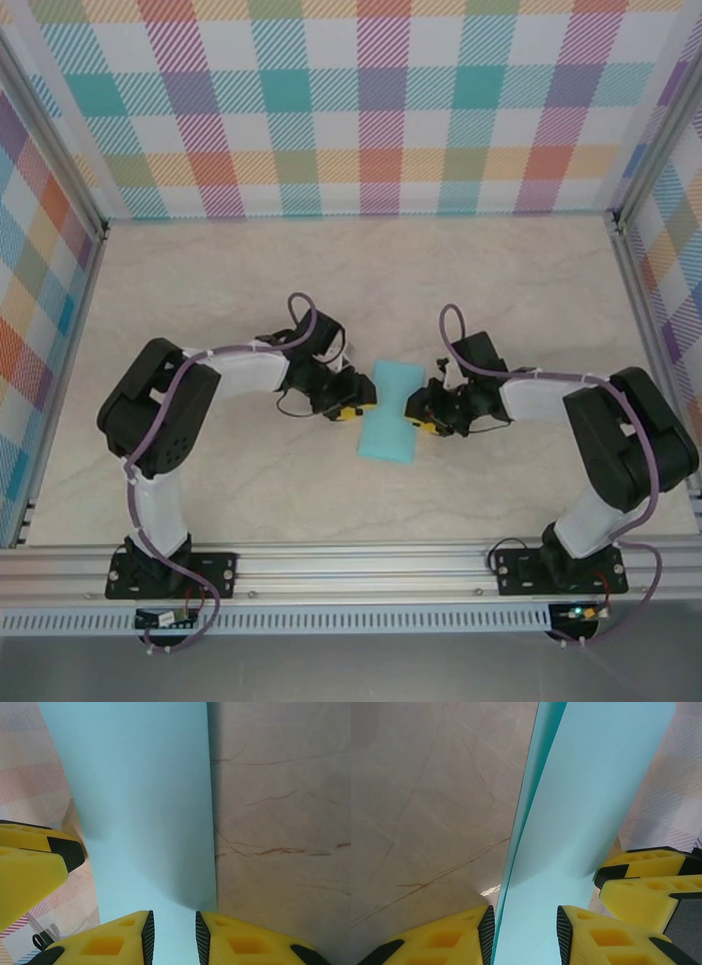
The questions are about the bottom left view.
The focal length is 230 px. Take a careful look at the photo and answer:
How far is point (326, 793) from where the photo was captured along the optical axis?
48 millimetres

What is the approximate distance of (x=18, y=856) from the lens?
0.103 metres

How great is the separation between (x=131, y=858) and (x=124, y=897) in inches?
1.39

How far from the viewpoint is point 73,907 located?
231 mm

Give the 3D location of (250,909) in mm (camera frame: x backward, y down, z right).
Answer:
(-74, 25, 24)

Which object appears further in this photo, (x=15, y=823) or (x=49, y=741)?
(x=15, y=823)

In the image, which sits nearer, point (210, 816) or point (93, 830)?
point (210, 816)

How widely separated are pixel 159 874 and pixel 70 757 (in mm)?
75

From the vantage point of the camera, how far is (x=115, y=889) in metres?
0.139

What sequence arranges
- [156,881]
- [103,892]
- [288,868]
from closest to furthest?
[288,868]
[156,881]
[103,892]

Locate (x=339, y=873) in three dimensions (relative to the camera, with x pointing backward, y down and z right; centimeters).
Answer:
(-5.2, 0.9, 3.7)

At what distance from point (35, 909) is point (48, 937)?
2.69 inches

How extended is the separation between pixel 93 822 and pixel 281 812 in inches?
3.93

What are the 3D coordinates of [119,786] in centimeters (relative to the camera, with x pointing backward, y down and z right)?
(-9.6, -2.0, -2.3)

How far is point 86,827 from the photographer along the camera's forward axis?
0.135m

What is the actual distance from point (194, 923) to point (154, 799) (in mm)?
55

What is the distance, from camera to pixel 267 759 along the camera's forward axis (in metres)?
0.053

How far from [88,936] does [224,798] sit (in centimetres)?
5.7

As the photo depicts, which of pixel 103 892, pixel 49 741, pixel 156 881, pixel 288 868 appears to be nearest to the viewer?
pixel 288 868

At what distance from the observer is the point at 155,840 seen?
3.68 inches

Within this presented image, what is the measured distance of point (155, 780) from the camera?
0.080 m

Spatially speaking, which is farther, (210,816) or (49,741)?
(49,741)

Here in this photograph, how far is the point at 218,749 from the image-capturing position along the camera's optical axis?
0.198 ft
